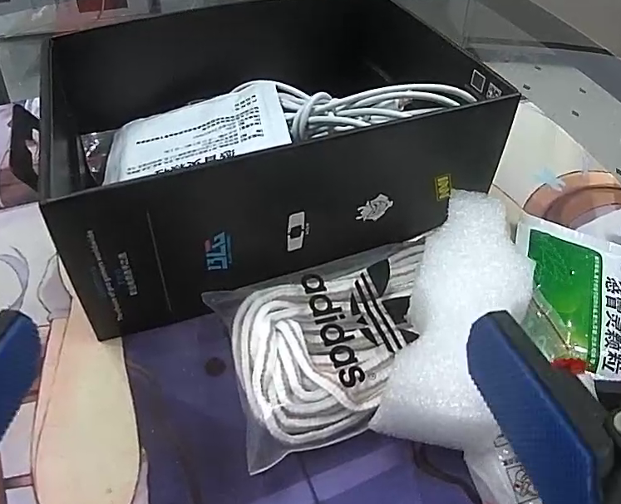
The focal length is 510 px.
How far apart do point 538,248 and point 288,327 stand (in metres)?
0.126

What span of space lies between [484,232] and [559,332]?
2.37 inches

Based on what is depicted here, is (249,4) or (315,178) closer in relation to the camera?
(315,178)

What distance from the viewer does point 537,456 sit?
0.083m

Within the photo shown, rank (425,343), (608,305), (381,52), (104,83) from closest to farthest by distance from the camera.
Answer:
(425,343) < (608,305) < (104,83) < (381,52)

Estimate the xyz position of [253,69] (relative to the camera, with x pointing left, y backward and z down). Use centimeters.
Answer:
(2.9, -25.5, -9.6)

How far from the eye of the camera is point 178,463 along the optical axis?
0.516 feet

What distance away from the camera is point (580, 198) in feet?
0.841

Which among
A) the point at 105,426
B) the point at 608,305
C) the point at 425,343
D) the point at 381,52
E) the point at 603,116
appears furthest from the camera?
the point at 603,116

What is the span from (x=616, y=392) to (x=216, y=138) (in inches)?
7.49

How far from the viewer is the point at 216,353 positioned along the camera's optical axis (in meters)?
0.187

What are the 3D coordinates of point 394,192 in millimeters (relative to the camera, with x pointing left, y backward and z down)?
(-32, -190, -22)

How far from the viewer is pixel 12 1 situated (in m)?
0.419

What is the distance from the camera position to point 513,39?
397 millimetres

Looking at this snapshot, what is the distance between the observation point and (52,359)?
17.6 cm

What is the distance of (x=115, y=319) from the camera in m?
0.177

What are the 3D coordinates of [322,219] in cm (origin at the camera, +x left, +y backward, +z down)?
(-0.4, -18.3, -1.2)

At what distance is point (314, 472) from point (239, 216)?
8.9cm

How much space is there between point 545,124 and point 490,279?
0.195 m

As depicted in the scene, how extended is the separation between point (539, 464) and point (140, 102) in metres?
0.234

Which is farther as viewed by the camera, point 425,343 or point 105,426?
point 105,426

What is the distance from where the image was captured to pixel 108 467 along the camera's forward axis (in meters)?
0.153
